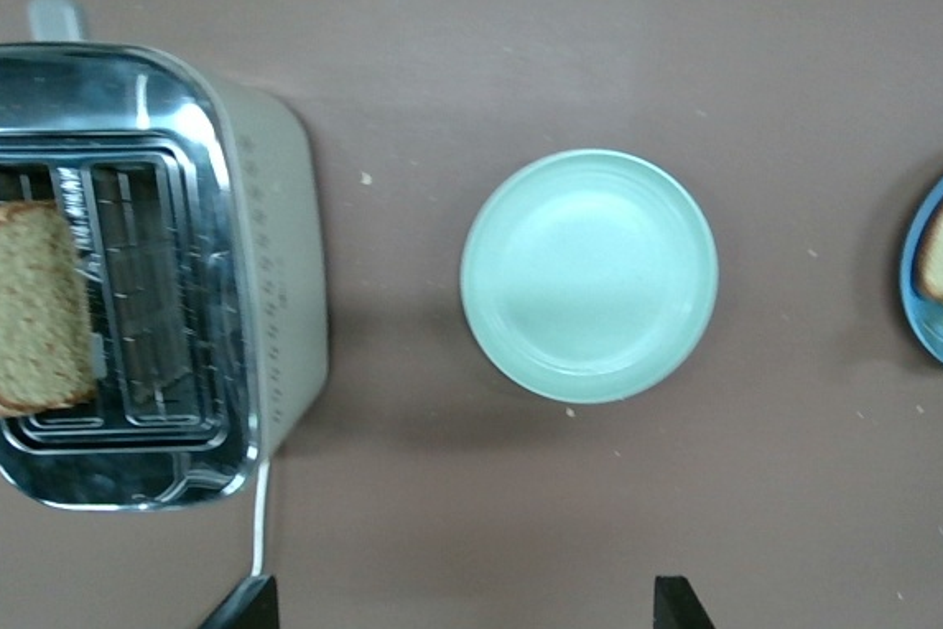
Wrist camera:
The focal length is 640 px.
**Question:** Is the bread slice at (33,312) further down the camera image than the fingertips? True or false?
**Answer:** False.

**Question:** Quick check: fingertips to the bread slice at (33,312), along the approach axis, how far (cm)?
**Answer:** 16.4 cm.

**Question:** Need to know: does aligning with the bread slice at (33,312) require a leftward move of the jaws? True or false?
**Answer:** True.

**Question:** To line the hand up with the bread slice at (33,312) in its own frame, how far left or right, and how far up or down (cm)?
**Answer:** 23.2 cm to the left, then 6.6 cm up.

